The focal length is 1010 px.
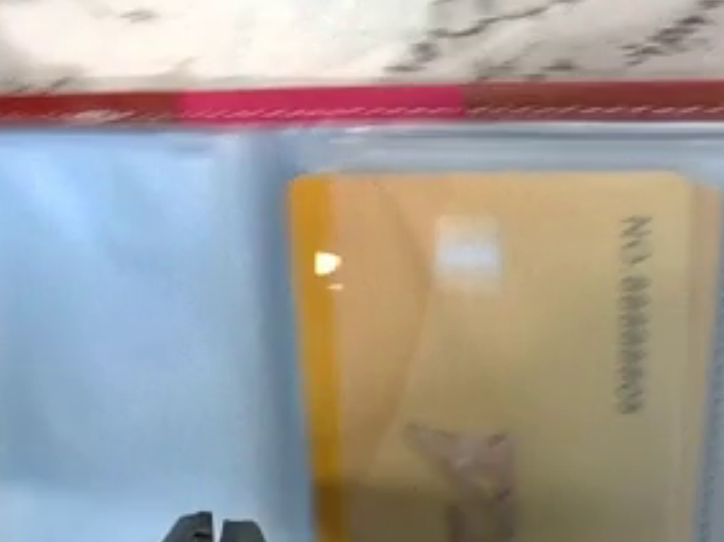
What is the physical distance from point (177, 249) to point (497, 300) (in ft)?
0.169

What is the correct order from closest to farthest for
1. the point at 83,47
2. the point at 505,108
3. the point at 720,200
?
the point at 720,200
the point at 505,108
the point at 83,47

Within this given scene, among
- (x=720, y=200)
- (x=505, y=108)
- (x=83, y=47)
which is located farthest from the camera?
(x=83, y=47)

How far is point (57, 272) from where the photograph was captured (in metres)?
0.164

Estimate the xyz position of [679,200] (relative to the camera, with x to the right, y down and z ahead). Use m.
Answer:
(0.036, -0.008, 0.121)

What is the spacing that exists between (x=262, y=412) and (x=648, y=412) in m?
0.059

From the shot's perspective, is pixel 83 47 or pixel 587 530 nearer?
pixel 587 530

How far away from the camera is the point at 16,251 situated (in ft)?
0.542

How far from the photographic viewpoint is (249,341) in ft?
0.504

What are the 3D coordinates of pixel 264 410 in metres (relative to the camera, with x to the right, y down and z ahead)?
(-0.015, 0.022, 0.155)

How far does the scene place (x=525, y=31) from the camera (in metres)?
0.141

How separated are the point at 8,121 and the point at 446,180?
0.080 meters

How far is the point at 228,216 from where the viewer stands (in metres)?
0.150

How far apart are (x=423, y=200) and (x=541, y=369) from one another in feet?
0.087

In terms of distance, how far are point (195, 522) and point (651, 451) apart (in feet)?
0.204

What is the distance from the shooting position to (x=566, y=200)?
126mm

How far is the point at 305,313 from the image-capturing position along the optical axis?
0.145 m

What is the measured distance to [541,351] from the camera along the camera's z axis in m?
0.131

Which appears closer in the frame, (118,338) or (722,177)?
(722,177)

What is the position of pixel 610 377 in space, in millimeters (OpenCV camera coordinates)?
(31, 13, 128)

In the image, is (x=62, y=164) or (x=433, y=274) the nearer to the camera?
(x=433, y=274)

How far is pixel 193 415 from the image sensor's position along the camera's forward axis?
16.1 cm
